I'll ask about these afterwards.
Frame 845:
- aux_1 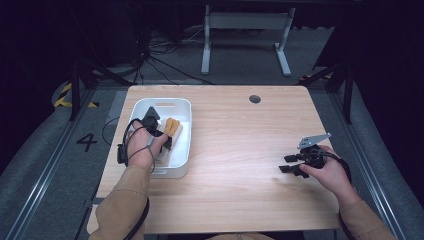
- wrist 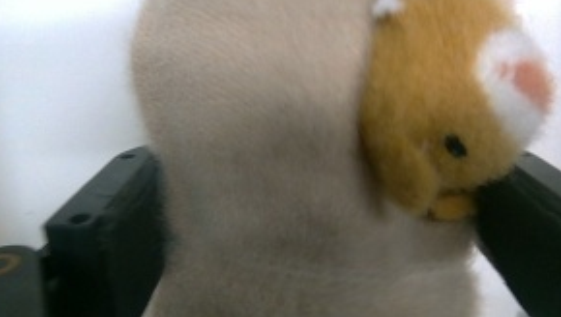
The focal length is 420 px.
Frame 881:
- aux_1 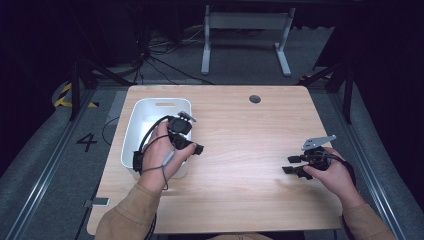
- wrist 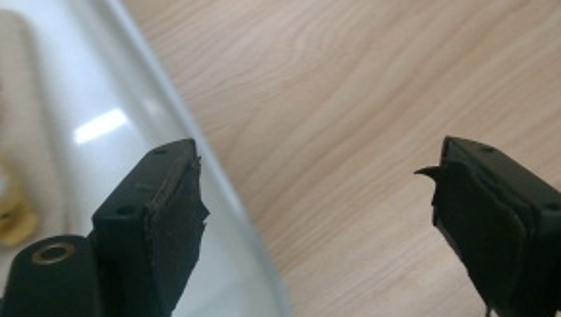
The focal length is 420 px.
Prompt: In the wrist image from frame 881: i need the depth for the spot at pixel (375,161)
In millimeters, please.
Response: 244 millimetres.

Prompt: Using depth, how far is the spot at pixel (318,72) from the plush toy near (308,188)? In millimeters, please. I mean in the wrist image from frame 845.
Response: 22 millimetres.

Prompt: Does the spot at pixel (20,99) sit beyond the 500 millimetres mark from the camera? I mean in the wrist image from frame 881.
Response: No.

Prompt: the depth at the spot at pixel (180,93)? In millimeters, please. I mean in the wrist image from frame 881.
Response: 241 millimetres.

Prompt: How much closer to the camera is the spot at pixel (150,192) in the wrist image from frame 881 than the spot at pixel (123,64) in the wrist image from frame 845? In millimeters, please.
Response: 42 millimetres.

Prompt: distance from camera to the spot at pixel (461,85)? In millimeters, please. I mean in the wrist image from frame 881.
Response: 262 millimetres.

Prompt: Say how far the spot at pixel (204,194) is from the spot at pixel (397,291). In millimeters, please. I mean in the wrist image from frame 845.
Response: 44 millimetres.

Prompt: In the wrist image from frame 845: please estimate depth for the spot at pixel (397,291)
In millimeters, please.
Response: 84 millimetres.

